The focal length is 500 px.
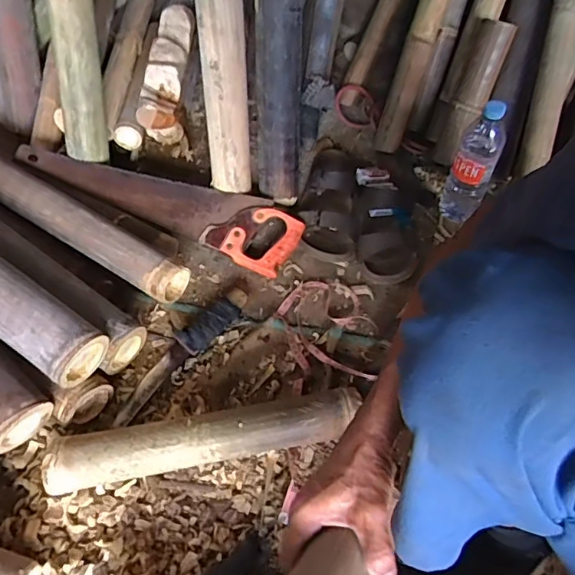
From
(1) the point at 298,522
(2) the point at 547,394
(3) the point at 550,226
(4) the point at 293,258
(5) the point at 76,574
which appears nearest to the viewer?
(2) the point at 547,394

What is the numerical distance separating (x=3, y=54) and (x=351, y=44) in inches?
28.46

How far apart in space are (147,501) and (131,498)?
2.1 centimetres

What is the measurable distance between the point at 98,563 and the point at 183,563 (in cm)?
10.1

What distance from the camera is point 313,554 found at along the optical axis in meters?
0.42

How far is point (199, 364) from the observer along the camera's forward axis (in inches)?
29.70

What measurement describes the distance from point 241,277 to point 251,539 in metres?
0.40

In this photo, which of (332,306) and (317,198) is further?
(317,198)

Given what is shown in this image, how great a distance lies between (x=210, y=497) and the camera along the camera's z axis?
0.65 m

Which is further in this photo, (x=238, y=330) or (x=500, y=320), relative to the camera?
(x=238, y=330)

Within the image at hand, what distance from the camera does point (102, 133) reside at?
34.20 inches

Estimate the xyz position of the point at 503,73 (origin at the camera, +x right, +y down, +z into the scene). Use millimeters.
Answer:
(387, -384, 897)

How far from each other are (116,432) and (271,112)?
534mm

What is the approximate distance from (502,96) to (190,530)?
0.88 metres

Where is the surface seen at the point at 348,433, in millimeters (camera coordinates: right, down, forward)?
(56, 133, 458)

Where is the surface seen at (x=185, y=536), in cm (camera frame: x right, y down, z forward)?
(-12.6, 30.9, 62.3)

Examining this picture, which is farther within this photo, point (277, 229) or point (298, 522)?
point (277, 229)

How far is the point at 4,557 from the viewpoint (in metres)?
0.56

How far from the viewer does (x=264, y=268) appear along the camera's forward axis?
0.83 meters

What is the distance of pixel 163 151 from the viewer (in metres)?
1.00

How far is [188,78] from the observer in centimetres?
105.3

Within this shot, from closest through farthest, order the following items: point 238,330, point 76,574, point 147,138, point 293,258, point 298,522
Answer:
1. point 298,522
2. point 76,574
3. point 238,330
4. point 293,258
5. point 147,138

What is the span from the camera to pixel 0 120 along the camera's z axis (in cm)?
101.0
